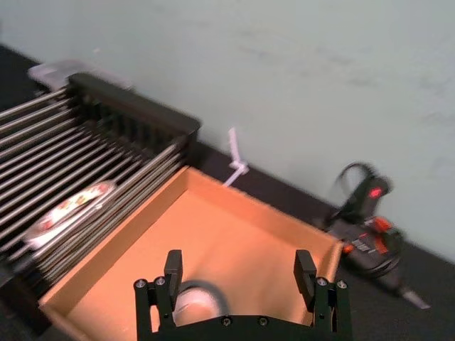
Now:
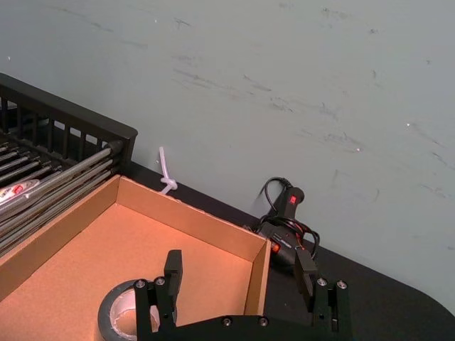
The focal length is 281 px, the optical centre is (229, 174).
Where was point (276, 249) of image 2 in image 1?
[347, 250]
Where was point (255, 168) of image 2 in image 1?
[331, 153]
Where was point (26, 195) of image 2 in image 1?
[99, 205]
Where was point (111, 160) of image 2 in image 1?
[178, 154]
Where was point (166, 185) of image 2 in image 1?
[234, 170]
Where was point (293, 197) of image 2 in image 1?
[375, 190]
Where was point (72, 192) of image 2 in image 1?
[142, 191]
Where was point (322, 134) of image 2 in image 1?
[420, 115]
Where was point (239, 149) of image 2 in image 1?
[313, 132]
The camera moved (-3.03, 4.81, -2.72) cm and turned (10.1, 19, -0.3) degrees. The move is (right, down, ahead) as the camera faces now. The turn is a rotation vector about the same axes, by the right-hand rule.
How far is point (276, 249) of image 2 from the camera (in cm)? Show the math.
In image 1: (347, 250)
Lens distortion: small
Corrected for the turn = (347, 250) rotated by (-10.1, -19, 0.3) degrees = (251, 299)
Shift in y = 299 - 249 = 50 px
Pixels from centre = 299 - 174 = 125 px
Depth = (focal length * move down - pixels from centre * move ahead) / shift = (281 * 4.81 - 125 * (-2.72)) / 50 = (1351.61 - (-340)) / 50 = 1691.61 / 50 = 33.8 cm
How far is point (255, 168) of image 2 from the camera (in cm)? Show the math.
In image 1: (331, 153)
Lens distortion: small
Corrected for the turn = (331, 153) rotated by (-10.1, -19, 0.3) degrees = (234, 203)
Shift in y = 203 - 168 = 35 px
Pixels from centre = 203 - 174 = 29 px
Depth = (focal length * move down - pixels from centre * move ahead) / shift = (281 * 4.81 - 29 * (-2.72)) / 35 = (1351.61 - (-78.88)) / 35 = 1430.49 / 35 = 40.9 cm
